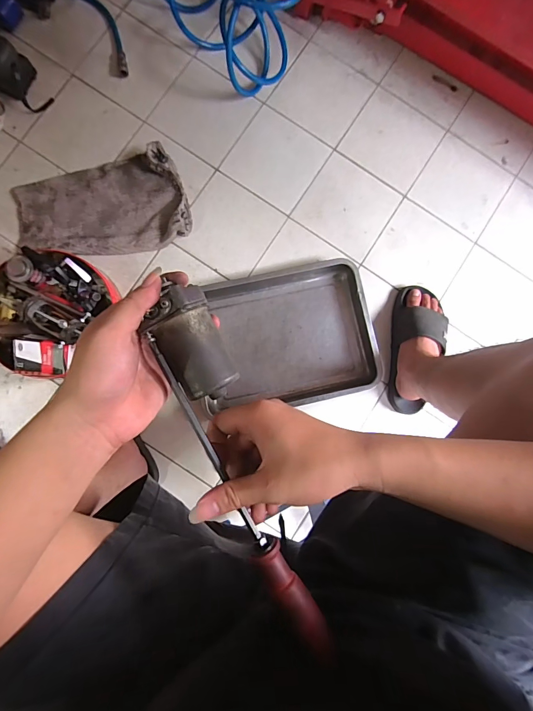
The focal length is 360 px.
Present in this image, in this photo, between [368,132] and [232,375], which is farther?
[368,132]

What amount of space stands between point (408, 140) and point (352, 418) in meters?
0.670

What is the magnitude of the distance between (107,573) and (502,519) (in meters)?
0.338

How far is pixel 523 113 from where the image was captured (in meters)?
0.867

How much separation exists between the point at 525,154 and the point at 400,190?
0.333 meters

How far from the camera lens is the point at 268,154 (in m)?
0.822

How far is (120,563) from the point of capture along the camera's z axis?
0.350 m

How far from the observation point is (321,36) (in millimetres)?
862

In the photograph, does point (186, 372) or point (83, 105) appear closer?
point (186, 372)

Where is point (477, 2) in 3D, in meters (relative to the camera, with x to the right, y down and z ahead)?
(0.401, -0.671, 0.681)

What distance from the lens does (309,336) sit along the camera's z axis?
0.803 m

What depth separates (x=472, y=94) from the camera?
870 millimetres

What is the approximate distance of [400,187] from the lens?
84.1cm

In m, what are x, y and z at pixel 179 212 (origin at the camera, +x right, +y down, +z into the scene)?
(-0.186, -0.306, 0.767)

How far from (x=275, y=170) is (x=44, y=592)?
836 mm

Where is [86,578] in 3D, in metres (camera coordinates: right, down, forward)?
(-0.163, 0.202, 0.324)

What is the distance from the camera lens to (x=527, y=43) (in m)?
0.661

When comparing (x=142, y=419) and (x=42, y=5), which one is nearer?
(x=142, y=419)

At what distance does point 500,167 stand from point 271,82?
584 mm

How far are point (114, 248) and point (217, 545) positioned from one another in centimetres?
64.8

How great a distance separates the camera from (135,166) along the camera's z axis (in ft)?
2.625
